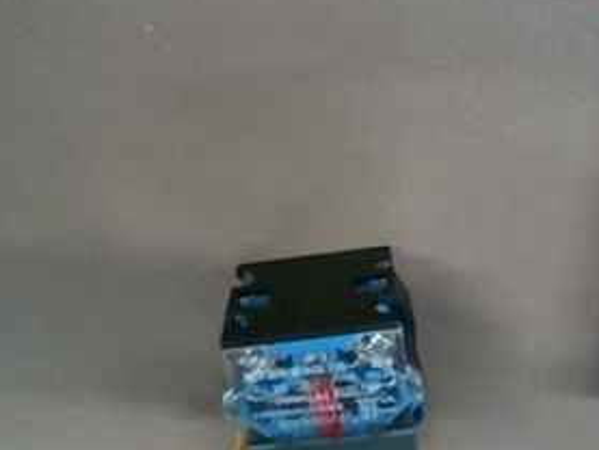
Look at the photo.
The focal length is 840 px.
**Question:** Which one's nearer, point [9, 323] or the yellow button at [331, 446]? Use a full sentence.
**Answer:** In the comparison between point [9, 323] and the yellow button at [331, 446], the closer to the camera is the yellow button at [331, 446].

**Question:** I want to know how far the yellow button at [331, 446] is from point [68, 124]. [centimetres] Use a full sentence.
**Answer:** Going straight from the yellow button at [331, 446] to point [68, 124] covers 7.8 cm.

**Question:** Tell me which of point [530, 360] and point [68, 124] is more distant from the lens. Use a full sentence.
**Answer:** Of point [530, 360] and point [68, 124], the one sitting further away is point [530, 360].

**Question:** What's the depth to point [344, 340] in centimetres? Tell me briefly.
**Answer:** The range from the camera to point [344, 340] is 14.6 cm.

